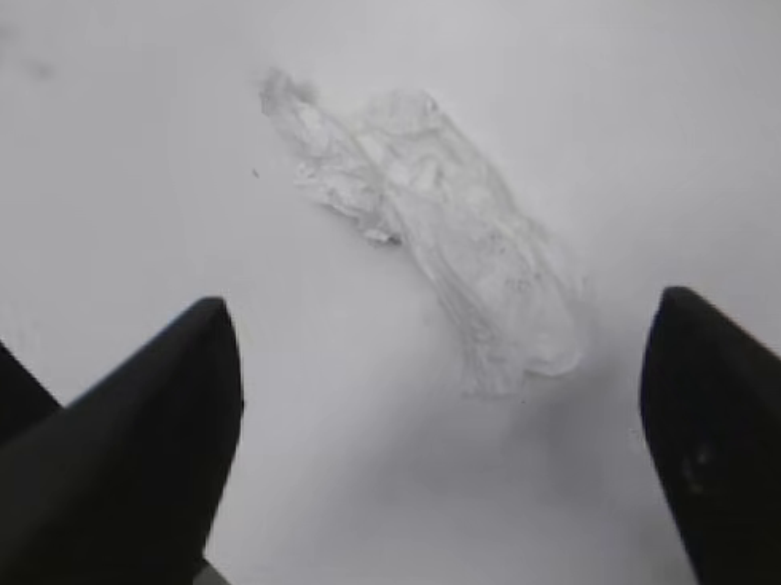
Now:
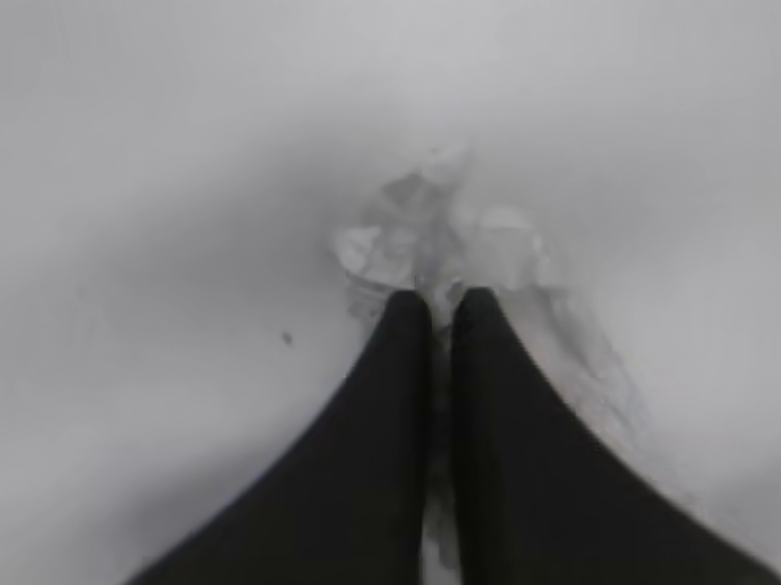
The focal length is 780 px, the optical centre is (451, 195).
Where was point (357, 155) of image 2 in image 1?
[275, 46]
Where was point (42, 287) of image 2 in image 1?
[123, 179]
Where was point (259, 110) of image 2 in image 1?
[214, 37]
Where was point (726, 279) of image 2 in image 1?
[510, 54]
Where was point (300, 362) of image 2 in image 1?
[277, 182]
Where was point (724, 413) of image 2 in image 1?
[537, 139]
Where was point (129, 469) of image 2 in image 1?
[197, 278]
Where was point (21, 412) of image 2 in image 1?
[129, 259]
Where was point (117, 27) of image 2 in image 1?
[127, 15]
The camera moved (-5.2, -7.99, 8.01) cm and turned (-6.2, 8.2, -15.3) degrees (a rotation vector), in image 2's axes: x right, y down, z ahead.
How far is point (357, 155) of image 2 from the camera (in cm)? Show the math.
In image 1: (275, 46)
Lens distortion: small
Corrected for the turn = (275, 46) rotated by (6.2, -8.2, 15.3) degrees = (208, -111)
Disparity in y = -111 - 155 = -266 px
Pixels from centre = -111 - 195 = -306 px
Depth = (focal length * move down - pixels from centre * move ahead) / disparity = (780 * (-7.99) - (-306) * 8.01) / (-266) = (-6232.2 - (-2451.06)) / (-266) = -3781.14 / (-266) = 14.2 cm
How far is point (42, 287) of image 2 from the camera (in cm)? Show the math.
In image 1: (123, 179)
Lens distortion: small
Corrected for the turn = (123, 179) rotated by (6.2, -8.2, 15.3) degrees = (7, -19)
Disparity in y = -19 - 287 = -306 px
Pixels from centre = -19 - 195 = -214 px
Depth = (focal length * move down - pixels from centre * move ahead) / disparity = (780 * (-7.99) - (-214) * 8.01) / (-306) = (-6232.2 - (-1714.14)) / (-306) = -4518.06 / (-306) = 14.8 cm
